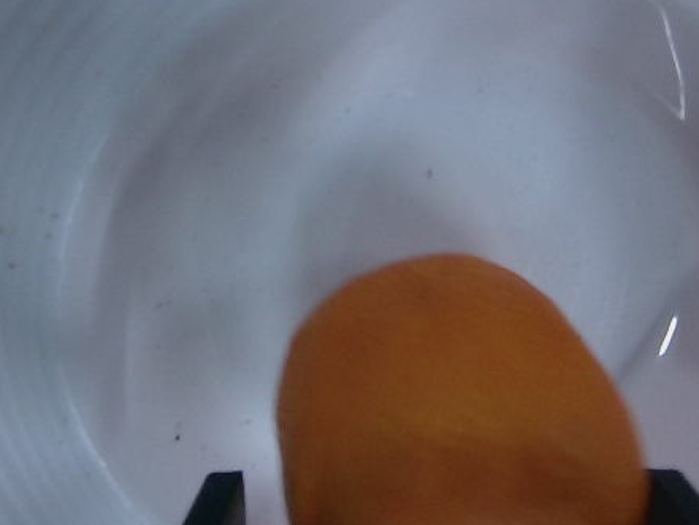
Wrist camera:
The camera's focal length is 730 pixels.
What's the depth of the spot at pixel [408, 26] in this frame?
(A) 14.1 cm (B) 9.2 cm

A

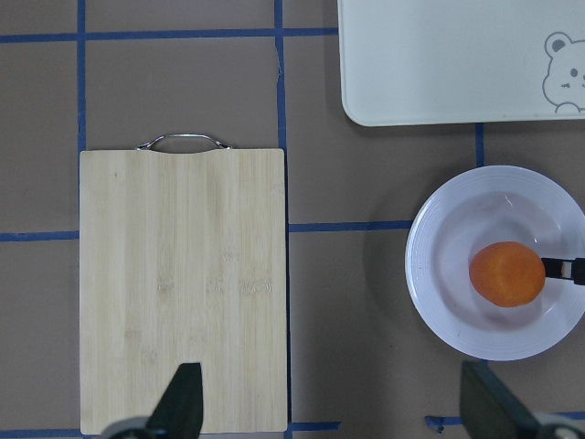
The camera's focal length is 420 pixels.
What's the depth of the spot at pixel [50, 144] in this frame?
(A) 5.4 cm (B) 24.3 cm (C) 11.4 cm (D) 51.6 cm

D

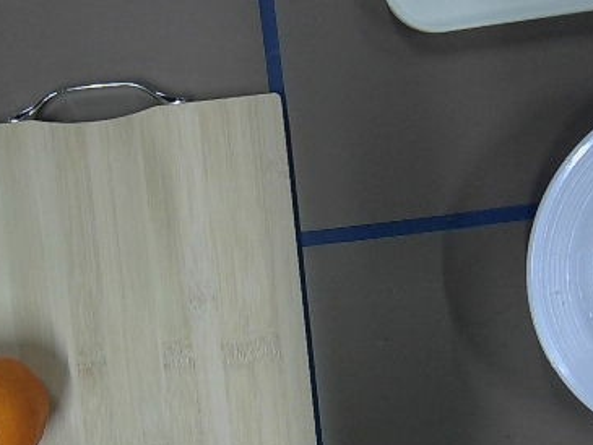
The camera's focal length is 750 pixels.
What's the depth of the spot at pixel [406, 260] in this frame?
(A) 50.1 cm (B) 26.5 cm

A

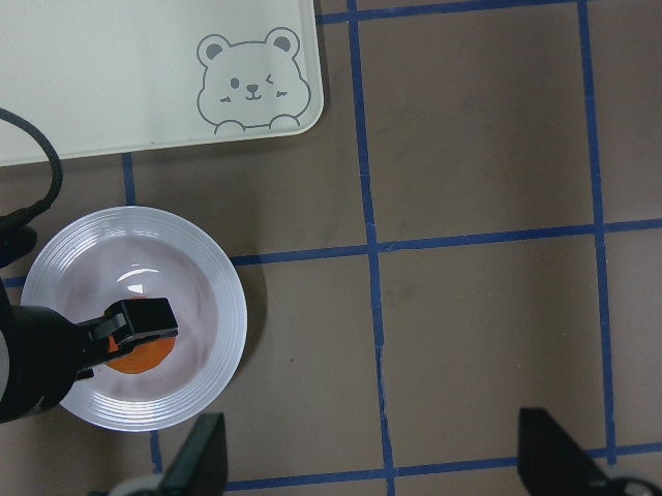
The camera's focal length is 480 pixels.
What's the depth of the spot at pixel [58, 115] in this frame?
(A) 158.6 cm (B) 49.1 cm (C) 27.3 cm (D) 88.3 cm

B

